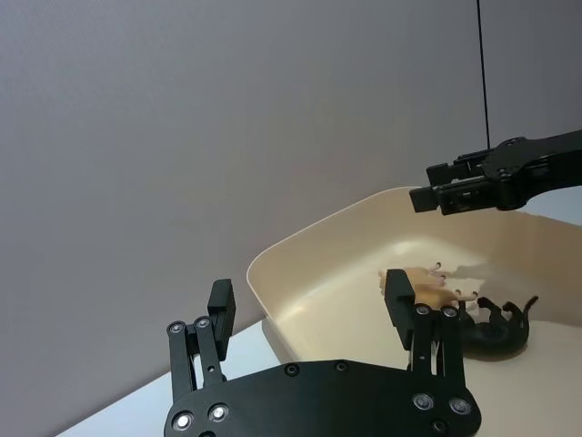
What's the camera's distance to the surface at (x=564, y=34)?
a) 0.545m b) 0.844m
a) 0.545m
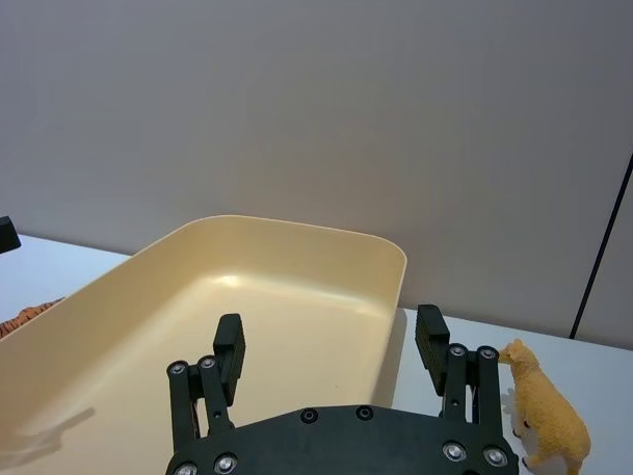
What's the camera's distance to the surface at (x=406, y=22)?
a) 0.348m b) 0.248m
a) 0.348m
